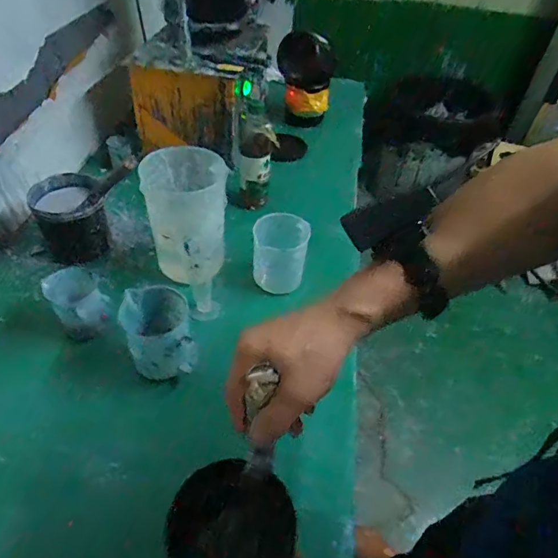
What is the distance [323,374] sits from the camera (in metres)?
0.341

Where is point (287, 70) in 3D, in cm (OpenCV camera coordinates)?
(2.4, -63.8, 135.2)

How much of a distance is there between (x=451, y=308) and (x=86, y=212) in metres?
0.578

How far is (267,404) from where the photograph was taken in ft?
1.119

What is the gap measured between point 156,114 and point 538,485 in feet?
3.121

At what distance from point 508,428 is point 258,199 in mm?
676

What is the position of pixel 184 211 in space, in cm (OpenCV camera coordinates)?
(-14.5, -10.2, 66.3)

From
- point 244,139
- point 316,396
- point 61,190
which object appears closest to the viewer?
point 316,396

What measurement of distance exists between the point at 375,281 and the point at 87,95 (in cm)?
89.6

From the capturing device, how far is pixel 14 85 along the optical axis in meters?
0.800

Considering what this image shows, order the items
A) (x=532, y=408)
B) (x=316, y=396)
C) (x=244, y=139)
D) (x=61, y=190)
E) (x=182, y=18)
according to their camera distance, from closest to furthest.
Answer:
(x=316, y=396) < (x=532, y=408) < (x=61, y=190) < (x=182, y=18) < (x=244, y=139)

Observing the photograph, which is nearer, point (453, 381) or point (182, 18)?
point (453, 381)

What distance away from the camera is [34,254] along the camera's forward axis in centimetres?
76.5

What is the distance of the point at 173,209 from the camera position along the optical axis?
680 millimetres

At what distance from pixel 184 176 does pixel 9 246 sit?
360mm

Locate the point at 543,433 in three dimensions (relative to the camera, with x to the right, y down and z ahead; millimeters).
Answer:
(265, 155, 444)

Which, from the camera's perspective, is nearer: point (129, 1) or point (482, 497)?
point (482, 497)

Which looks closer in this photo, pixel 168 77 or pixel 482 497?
pixel 482 497

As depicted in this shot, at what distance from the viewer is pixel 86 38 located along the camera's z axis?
0.972 metres

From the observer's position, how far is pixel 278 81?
3.861 feet

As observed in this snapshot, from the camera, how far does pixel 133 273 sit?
2.534 ft

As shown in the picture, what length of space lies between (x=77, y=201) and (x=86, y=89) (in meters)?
0.334

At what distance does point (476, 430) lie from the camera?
47.4 centimetres
